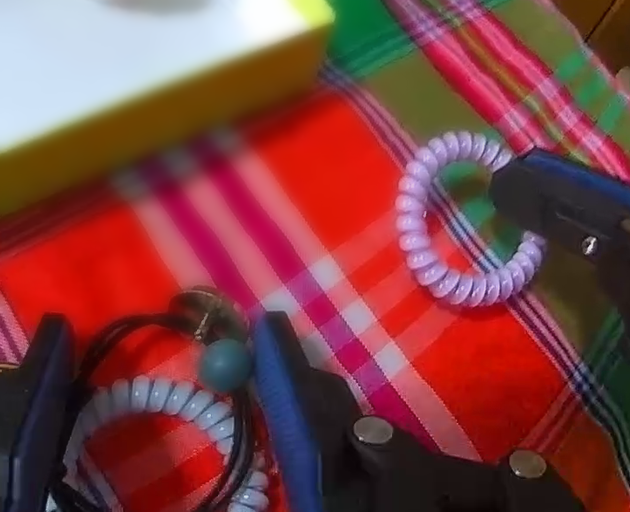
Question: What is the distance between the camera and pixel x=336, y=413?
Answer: 9.3 cm.

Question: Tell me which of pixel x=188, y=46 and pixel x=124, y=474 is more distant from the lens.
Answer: Pixel x=188, y=46.

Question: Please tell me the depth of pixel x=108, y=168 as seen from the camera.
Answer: 13.9 cm.

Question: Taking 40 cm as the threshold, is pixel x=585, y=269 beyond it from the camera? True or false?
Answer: False.

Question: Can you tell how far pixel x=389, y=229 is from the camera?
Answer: 16.5 cm.

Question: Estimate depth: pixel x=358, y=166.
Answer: 17.1 cm.

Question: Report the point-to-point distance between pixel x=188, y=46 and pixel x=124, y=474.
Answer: 13.7 cm.

